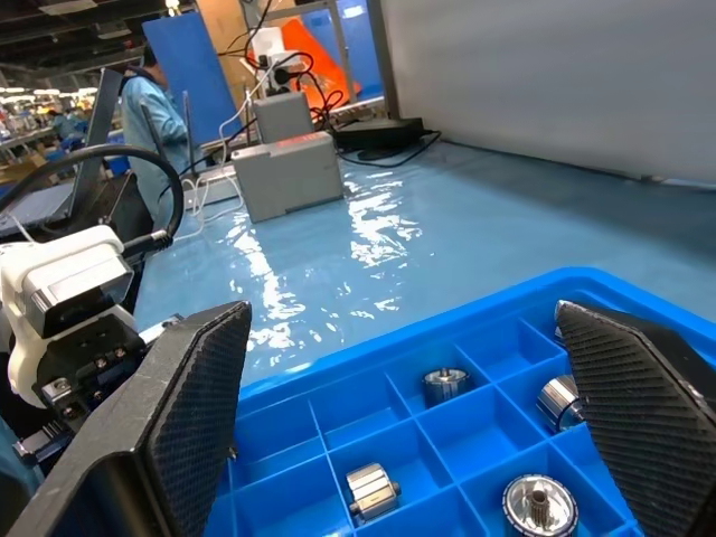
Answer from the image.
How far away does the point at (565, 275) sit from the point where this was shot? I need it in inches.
12.6

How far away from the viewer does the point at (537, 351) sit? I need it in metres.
0.298

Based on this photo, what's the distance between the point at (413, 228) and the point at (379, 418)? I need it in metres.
0.363

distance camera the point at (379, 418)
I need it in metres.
0.295

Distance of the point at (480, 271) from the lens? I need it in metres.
0.474

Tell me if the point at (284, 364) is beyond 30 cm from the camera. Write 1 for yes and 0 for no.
1

